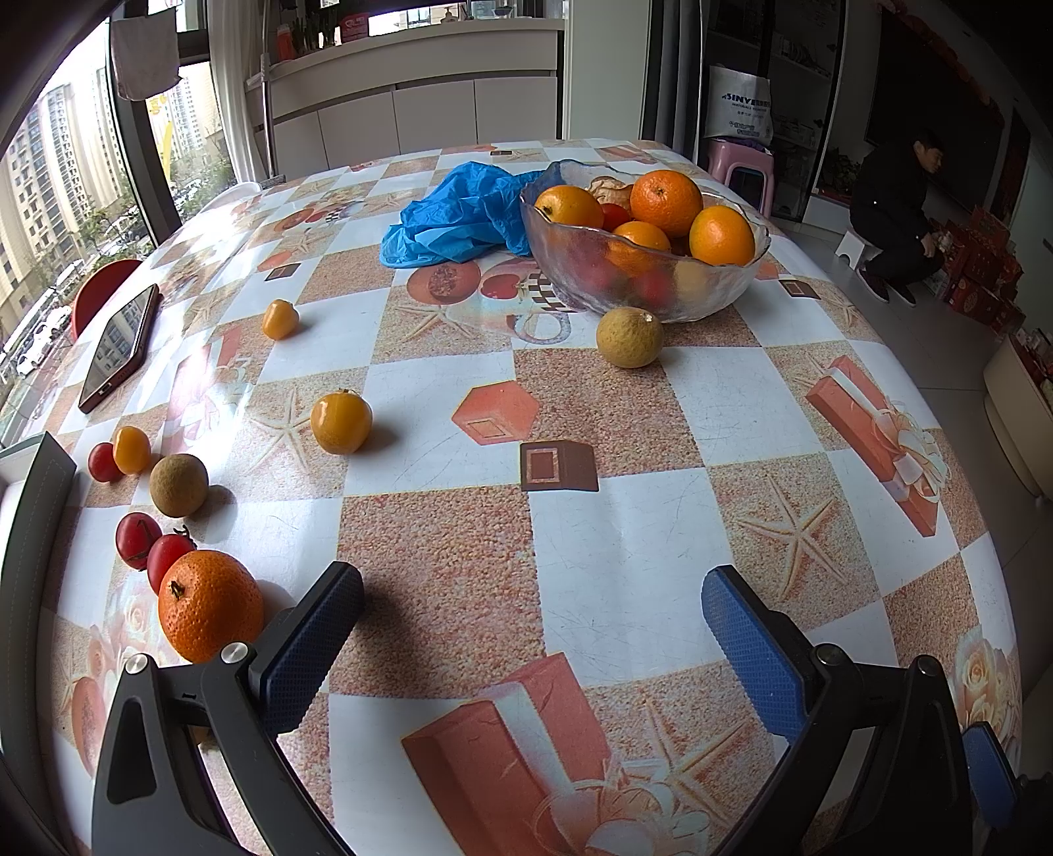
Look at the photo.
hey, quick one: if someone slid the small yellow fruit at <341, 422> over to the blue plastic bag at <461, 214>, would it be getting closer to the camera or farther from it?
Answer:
farther
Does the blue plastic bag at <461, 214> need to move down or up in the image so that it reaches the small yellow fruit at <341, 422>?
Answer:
down
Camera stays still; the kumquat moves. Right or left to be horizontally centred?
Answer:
right
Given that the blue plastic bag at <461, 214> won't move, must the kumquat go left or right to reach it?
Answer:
right
